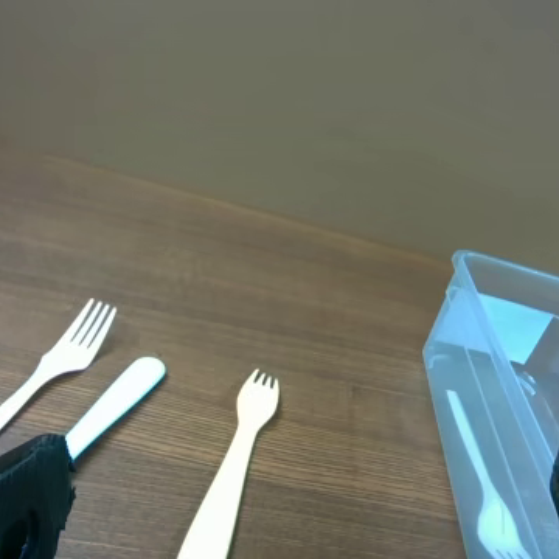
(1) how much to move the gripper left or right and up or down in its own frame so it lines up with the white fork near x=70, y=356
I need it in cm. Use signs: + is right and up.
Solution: -15.9, -11.7
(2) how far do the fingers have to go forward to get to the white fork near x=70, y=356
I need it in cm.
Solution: 20.3
